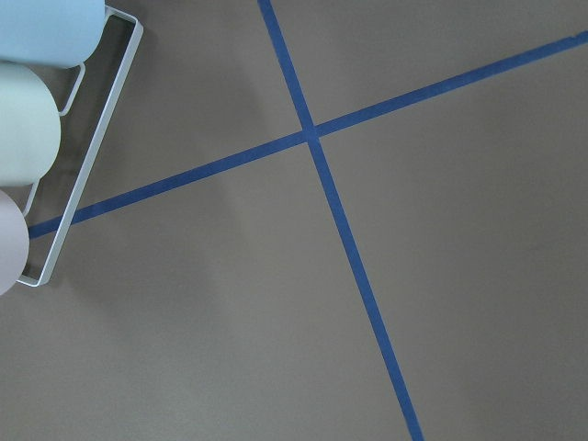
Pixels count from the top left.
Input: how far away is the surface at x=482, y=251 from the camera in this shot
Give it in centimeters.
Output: 35.4 cm
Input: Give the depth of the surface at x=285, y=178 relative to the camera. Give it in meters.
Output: 0.348 m
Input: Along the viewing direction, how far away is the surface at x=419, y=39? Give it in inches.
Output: 13.7 in
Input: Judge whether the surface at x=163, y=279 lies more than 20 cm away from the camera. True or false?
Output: True
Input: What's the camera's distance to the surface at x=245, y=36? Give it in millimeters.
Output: 344 mm
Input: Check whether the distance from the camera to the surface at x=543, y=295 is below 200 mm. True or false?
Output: False
